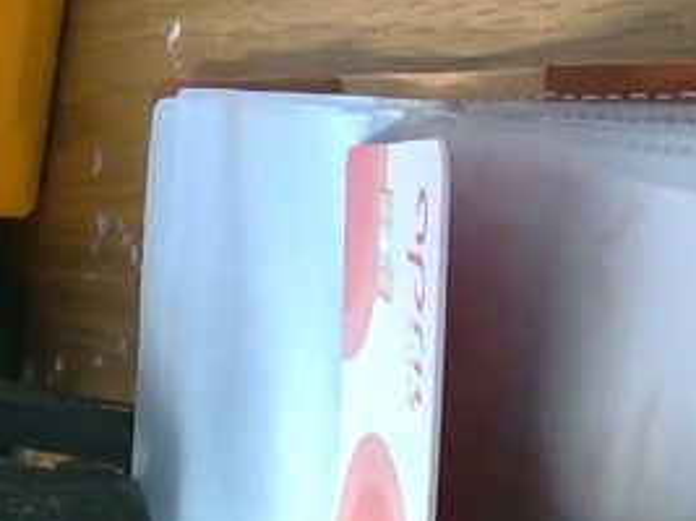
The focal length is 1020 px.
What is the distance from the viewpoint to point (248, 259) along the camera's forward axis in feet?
0.489

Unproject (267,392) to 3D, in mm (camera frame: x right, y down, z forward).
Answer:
(-11, 19, 143)

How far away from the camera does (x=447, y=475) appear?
0.336 ft

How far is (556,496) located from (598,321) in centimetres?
1.6

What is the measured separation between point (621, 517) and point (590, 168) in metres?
0.029

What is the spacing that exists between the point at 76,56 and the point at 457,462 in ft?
0.586

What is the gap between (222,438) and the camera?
0.153 m

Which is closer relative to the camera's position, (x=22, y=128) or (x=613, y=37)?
(x=613, y=37)

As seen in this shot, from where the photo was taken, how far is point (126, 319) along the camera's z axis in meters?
0.217

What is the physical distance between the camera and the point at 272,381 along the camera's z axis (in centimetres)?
14.2

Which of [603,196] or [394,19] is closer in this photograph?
[603,196]

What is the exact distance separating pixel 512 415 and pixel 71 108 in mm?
184

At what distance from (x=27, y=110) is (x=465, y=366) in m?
0.179

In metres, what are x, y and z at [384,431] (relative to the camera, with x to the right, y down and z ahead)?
(0.004, 0.017, 0.100)

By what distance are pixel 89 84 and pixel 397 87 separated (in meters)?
0.123

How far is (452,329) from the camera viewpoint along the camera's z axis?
0.103 meters

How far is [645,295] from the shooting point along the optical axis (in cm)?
8.0

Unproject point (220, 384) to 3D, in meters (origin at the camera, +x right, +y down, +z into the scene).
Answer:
(-0.019, 0.019, 0.155)

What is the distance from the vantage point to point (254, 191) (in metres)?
0.148

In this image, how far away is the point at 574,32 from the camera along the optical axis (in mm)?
112

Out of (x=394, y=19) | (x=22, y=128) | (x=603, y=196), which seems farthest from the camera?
(x=22, y=128)

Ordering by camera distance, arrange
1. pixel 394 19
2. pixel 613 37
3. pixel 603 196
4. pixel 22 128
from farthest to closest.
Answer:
pixel 22 128
pixel 394 19
pixel 613 37
pixel 603 196

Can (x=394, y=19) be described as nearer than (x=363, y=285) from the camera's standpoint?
No
